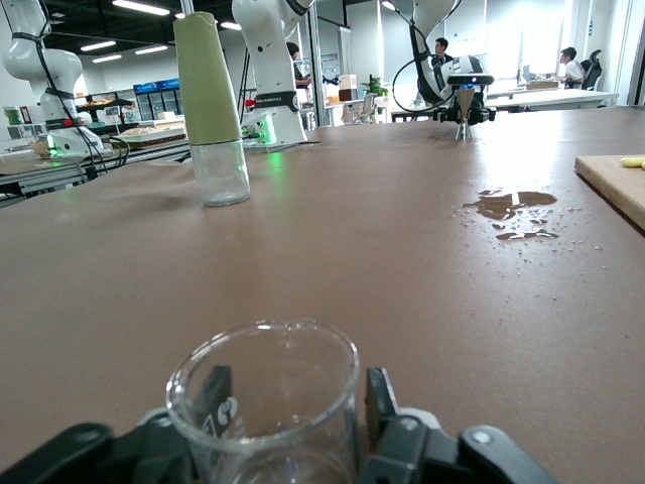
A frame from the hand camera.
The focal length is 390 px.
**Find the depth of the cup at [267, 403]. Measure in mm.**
148 mm.

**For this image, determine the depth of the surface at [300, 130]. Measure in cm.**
110.3 cm.

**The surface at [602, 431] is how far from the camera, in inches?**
5.6 in.

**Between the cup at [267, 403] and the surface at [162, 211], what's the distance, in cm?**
44.0 cm.

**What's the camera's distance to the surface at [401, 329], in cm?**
21.7 cm.

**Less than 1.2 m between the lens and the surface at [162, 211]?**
Yes.

